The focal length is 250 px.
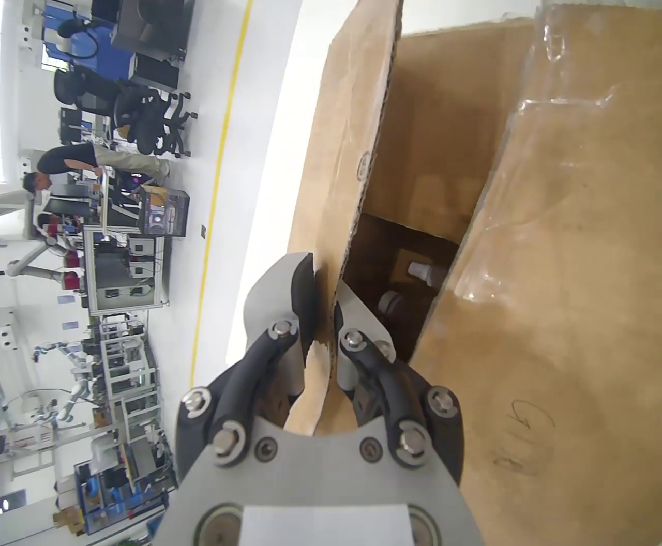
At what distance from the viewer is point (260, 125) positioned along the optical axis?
1.619 meters

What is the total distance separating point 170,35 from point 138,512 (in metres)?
7.050

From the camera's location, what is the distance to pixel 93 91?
2096mm

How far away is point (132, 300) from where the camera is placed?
10.504ft

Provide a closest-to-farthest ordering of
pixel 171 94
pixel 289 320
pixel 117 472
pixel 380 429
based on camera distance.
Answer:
pixel 380 429, pixel 289 320, pixel 171 94, pixel 117 472

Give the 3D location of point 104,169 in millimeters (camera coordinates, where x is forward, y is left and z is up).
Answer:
(2441, 2269, 1108)

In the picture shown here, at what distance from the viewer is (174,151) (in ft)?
8.492

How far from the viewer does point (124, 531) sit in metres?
3.750

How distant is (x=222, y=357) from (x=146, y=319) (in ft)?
10.694

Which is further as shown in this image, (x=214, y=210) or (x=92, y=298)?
(x=92, y=298)

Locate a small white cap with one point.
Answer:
(421, 271)

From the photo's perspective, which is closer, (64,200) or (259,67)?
(259,67)

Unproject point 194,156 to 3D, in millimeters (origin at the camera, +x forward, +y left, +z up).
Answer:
(2459, 1300, 1211)

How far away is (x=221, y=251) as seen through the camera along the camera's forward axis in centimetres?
214.8

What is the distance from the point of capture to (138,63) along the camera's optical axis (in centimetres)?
248.8

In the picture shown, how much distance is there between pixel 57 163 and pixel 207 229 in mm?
1901

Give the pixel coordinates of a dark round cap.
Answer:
(390, 302)

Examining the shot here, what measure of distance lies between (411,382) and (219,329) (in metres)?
2.453

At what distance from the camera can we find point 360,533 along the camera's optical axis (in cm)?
4.9
